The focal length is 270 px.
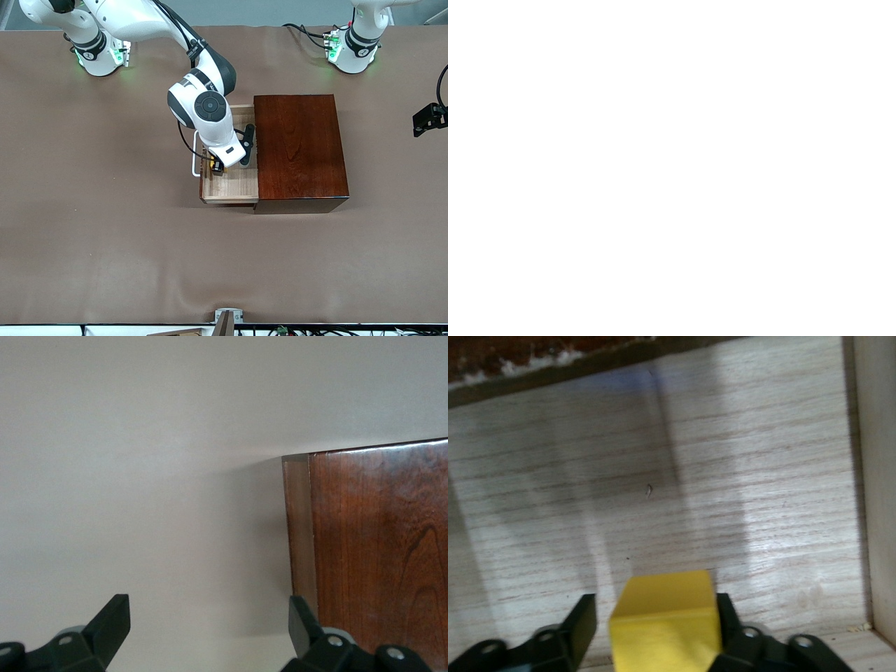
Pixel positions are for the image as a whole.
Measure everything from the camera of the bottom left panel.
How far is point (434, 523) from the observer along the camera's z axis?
36.4 centimetres

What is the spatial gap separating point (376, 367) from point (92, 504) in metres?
0.656

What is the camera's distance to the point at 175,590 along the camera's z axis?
2.046ft

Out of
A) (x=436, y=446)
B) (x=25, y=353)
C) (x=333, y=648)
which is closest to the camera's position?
(x=333, y=648)

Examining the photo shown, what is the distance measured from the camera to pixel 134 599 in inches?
24.81

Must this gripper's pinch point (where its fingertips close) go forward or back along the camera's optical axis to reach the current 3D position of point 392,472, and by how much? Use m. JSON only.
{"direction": "forward", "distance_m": 0.190}

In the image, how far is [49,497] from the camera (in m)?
0.599

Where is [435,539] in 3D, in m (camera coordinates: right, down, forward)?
(0.286, 0.045, 0.367)

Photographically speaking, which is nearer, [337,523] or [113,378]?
[337,523]

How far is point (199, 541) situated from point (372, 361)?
51.0cm

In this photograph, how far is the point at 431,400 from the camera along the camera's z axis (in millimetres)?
537

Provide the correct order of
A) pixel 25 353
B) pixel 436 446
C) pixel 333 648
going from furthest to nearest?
1. pixel 25 353
2. pixel 436 446
3. pixel 333 648

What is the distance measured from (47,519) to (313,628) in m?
0.660

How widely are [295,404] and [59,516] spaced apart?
56.9cm

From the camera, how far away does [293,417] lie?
55.3 centimetres

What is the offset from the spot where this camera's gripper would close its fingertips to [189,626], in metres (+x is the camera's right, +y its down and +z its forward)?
(-0.077, 0.219, 0.472)

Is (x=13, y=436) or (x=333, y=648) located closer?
(x=333, y=648)

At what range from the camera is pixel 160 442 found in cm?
57.1

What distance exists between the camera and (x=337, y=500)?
14.33 inches

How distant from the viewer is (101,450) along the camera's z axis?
578mm

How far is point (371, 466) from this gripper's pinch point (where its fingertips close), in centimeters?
30.1

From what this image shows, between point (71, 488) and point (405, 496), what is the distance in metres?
0.626

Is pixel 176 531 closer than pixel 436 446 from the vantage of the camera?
No

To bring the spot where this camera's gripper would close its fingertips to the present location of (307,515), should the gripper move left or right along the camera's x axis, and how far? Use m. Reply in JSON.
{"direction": "right", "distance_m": 0.128}

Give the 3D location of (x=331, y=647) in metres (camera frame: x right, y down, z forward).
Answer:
(0.039, 0.053, 0.101)

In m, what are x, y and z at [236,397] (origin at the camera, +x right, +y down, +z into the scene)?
(0.022, -0.222, 0.551)

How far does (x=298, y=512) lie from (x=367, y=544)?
12.1 centimetres
